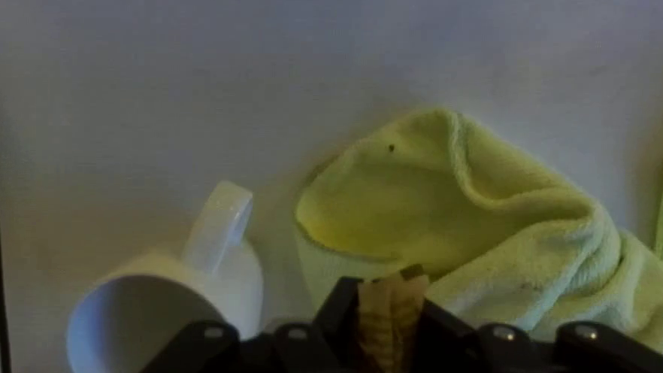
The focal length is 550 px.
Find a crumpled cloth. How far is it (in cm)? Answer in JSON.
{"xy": [498, 250], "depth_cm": 26.7}
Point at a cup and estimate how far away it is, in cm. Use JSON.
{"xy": [238, 281], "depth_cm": 26.4}
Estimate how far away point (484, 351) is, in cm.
11.3
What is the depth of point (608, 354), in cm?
11.3
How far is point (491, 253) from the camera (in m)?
0.27
